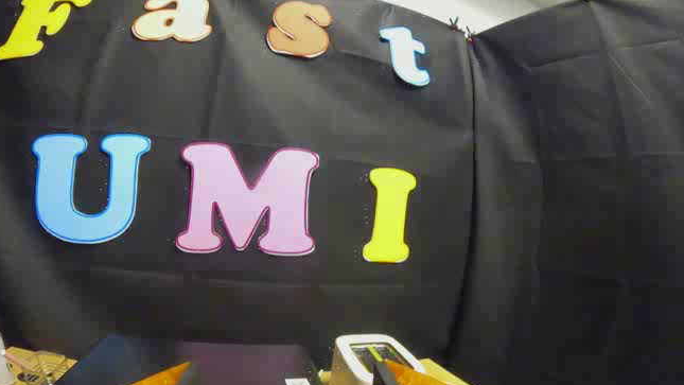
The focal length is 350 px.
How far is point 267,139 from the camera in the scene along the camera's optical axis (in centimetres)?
89.6

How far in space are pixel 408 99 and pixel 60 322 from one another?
1286 mm

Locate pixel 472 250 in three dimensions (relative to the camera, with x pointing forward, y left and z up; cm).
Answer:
(113.6, -45.9, -21.9)

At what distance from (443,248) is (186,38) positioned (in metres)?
1.082

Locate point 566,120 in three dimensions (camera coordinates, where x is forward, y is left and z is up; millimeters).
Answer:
(1019, -805, 309)

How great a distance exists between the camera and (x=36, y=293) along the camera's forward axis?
0.577 m

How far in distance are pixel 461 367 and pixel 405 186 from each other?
0.767 meters

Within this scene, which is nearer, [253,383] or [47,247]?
[253,383]

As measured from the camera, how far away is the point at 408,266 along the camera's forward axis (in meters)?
1.029

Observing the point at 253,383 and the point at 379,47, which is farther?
the point at 379,47

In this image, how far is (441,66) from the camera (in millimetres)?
1208

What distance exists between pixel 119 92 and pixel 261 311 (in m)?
0.767

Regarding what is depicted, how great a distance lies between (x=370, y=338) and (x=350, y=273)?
35.7 cm

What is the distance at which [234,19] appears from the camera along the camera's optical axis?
0.901 meters

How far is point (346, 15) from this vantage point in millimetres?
1074

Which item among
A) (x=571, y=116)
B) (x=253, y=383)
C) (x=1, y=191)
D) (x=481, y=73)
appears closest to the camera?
(x=253, y=383)

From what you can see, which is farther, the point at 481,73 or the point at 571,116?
the point at 481,73

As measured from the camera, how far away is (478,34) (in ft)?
4.309

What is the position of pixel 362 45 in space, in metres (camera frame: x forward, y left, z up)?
(1.079, -0.085, 0.571)

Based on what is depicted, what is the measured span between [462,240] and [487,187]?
23.2 cm

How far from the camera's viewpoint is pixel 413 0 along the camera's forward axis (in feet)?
4.079

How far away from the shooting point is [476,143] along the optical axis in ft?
3.975

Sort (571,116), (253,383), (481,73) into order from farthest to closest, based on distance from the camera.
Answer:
(481,73) → (571,116) → (253,383)
